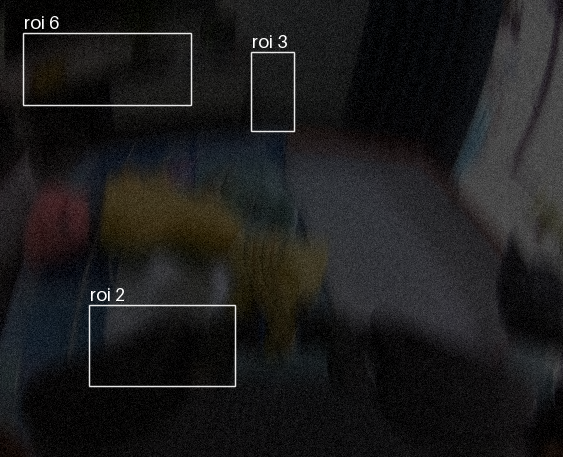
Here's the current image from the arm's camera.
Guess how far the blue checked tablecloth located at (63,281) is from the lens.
0.190 meters
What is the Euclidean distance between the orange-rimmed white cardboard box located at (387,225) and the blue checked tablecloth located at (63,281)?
0.362 meters
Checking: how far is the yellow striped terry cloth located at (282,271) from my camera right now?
0.125 meters
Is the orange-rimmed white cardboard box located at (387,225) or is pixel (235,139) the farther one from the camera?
pixel (235,139)
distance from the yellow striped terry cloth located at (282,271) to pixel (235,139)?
0.357 meters
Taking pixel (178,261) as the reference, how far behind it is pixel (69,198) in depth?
0.030 meters
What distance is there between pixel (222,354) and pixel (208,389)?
0.016 meters
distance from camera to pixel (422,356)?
0.064 meters
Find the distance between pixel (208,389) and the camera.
0.056 meters
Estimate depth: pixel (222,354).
0.072 meters
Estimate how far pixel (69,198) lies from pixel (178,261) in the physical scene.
0.162 meters
